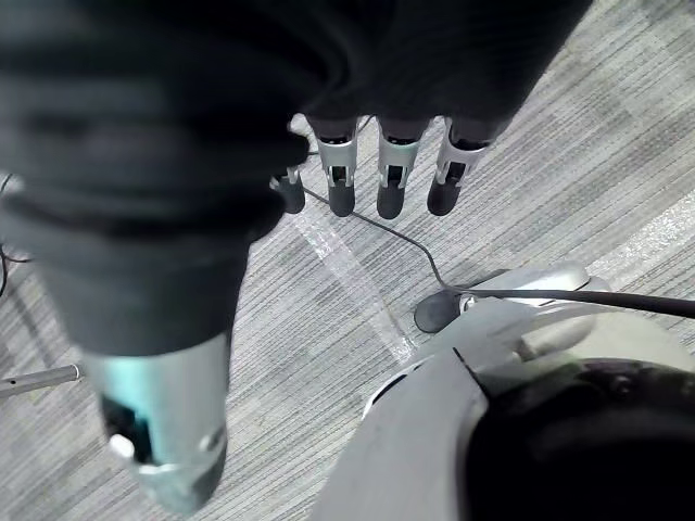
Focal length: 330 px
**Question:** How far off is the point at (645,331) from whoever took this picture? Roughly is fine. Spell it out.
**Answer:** fourteen centimetres

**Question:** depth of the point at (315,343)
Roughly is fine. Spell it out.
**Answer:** sixty-four centimetres

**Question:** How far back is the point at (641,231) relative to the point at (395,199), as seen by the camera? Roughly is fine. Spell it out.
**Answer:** thirty-five centimetres

